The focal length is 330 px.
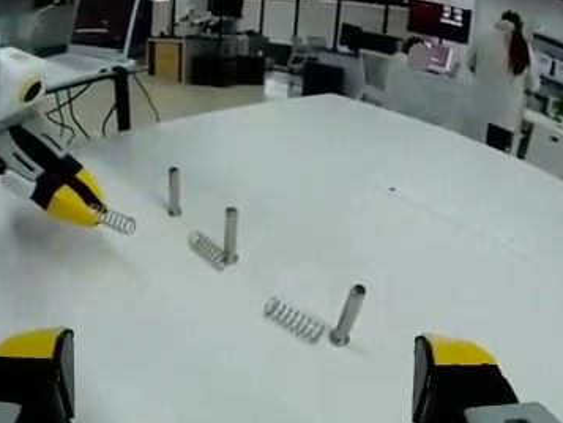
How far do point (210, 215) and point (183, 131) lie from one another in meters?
0.320

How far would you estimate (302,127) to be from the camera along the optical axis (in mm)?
758

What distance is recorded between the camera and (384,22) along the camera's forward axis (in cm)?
505.1

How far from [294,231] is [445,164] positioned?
458mm

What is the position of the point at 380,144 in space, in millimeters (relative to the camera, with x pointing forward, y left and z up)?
(718, -226, 147)

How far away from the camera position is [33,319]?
21.5 cm

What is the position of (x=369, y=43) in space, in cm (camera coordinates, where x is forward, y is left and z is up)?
(455.8, -142.6, 253.3)

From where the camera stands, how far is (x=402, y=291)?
317 millimetres

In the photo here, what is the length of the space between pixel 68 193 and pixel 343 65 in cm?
460.8

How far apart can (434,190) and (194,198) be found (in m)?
0.398

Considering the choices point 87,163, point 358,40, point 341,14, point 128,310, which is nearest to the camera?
point 128,310

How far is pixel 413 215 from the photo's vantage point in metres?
0.454

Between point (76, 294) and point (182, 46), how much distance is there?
4.950 meters

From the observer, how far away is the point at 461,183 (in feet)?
1.916

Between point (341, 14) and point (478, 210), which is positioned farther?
point (341, 14)

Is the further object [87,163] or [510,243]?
[87,163]

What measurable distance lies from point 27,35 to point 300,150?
6075mm

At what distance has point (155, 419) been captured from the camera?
0.176m

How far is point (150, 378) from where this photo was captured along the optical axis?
0.203m

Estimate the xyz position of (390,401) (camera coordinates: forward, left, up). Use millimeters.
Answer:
(209, -84, -139)

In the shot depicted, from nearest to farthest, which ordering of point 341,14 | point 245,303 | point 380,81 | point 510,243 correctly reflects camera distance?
1. point 245,303
2. point 510,243
3. point 380,81
4. point 341,14

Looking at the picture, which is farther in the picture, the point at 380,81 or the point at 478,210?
the point at 380,81

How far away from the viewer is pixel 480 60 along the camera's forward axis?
6.239 ft
